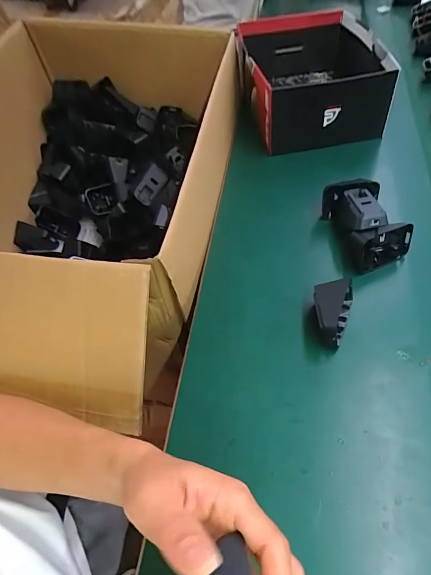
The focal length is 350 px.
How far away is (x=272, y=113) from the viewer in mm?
564

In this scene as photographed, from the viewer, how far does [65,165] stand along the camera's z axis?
0.732 m

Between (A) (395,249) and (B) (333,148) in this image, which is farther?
(B) (333,148)

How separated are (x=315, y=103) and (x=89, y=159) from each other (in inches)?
16.58

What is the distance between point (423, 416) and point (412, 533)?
104 mm

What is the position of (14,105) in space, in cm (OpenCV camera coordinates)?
(-36.5, -31.7, 79.6)

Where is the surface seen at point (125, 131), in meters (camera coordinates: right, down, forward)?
(-0.150, -0.259, 0.725)

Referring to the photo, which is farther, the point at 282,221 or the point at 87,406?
the point at 282,221

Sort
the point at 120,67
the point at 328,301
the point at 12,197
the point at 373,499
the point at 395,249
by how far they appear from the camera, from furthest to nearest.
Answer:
the point at 12,197 > the point at 120,67 > the point at 395,249 > the point at 328,301 > the point at 373,499

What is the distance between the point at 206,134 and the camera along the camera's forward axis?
0.538m

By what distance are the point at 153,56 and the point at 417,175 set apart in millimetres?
514

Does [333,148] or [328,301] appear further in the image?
[333,148]

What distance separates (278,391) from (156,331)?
18.8 centimetres

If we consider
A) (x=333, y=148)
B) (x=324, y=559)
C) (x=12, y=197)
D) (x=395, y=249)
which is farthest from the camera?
(x=12, y=197)

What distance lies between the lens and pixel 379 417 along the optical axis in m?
0.297

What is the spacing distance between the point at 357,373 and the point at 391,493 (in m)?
0.116

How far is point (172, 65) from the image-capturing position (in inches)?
30.08

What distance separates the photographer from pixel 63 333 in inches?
14.96

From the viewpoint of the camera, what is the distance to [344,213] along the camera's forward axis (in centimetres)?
47.4

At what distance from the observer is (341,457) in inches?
10.91

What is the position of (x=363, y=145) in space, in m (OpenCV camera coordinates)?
(0.242, -0.214, 0.597)

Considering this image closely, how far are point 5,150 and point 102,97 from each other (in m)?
0.258

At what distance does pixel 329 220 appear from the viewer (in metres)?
0.491
